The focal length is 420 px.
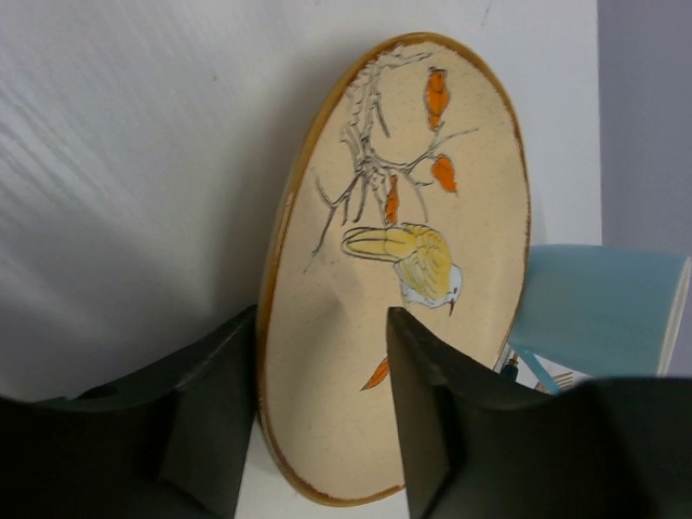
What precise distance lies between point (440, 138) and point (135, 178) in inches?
4.86

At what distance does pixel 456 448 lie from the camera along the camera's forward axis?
0.060 meters

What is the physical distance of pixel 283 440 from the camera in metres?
0.143

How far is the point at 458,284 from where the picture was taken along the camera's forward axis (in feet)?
0.713

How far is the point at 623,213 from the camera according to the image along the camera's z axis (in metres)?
0.518

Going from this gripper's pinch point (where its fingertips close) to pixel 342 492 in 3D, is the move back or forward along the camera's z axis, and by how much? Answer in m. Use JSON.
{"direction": "forward", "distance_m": 0.021}

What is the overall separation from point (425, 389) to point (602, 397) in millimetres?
49

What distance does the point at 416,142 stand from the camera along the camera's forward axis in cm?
17.0

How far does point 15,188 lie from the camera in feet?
0.302

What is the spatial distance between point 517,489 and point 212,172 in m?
0.112

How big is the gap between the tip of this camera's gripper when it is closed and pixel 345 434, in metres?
0.057

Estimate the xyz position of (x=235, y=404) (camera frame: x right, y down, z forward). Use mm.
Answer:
(-27, 35, 107)

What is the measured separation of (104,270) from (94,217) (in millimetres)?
14

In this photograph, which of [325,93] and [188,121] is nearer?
[188,121]

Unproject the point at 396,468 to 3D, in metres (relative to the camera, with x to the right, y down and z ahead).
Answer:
(0.026, 0.096, 0.199)

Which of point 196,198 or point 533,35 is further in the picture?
point 533,35

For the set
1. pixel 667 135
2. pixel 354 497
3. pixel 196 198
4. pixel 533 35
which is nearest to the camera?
pixel 196 198

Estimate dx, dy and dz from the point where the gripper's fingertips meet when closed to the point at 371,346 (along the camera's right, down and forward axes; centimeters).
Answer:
(1.8, 1.7, 2.8)

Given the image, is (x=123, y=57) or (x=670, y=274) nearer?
(x=123, y=57)

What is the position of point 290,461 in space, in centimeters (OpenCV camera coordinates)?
(-1.8, 6.8, 14.6)

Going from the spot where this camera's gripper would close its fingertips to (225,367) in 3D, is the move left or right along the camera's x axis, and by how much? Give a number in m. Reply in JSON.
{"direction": "left", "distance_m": 0.022}

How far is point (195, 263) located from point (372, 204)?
0.068m

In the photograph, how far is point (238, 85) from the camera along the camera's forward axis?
128 millimetres

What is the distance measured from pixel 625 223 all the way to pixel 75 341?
0.603 m

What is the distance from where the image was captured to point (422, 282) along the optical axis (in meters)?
0.193

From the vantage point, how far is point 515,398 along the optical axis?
0.069 metres

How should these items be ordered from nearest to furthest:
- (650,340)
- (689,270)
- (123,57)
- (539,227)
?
(123,57) < (650,340) < (689,270) < (539,227)
